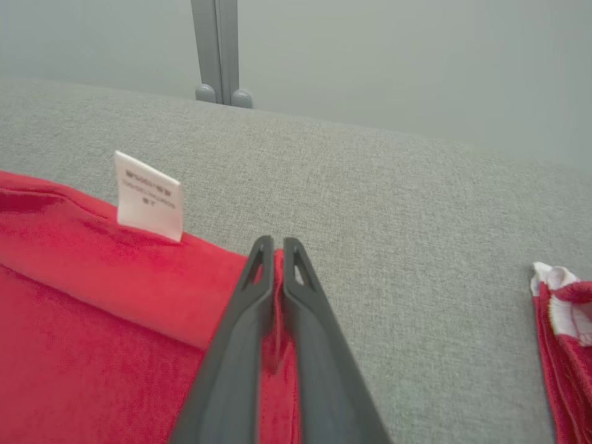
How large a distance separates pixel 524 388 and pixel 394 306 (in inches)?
2.78

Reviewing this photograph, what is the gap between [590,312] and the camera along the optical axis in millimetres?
169

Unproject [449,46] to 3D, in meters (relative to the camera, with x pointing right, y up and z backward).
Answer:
(0.236, 0.271, -0.483)

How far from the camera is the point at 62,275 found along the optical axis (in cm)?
14.5

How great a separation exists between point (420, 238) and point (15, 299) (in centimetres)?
23.8

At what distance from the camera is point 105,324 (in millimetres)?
141

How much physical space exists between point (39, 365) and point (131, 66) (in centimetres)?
60.5

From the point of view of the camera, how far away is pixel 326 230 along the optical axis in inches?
8.00

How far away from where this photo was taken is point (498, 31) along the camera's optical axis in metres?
0.46

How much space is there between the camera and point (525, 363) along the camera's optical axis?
16.6cm

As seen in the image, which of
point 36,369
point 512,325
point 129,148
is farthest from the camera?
point 129,148

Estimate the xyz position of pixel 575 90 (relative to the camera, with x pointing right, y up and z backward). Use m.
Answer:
(0.445, 0.210, -0.505)

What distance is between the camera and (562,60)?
478mm

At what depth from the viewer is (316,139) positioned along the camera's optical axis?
0.932 feet

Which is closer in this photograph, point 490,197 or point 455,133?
point 490,197

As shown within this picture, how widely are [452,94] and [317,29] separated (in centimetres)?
25.2

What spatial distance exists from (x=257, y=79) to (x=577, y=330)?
0.55 metres

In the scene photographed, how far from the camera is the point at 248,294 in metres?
0.08

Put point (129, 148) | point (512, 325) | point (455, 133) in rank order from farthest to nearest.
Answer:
point (455, 133), point (129, 148), point (512, 325)

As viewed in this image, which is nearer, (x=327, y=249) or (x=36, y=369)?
(x=36, y=369)

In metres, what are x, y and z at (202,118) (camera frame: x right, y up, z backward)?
(-0.090, 0.100, -0.285)

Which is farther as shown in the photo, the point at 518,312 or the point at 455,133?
the point at 455,133

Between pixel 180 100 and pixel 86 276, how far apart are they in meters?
0.23
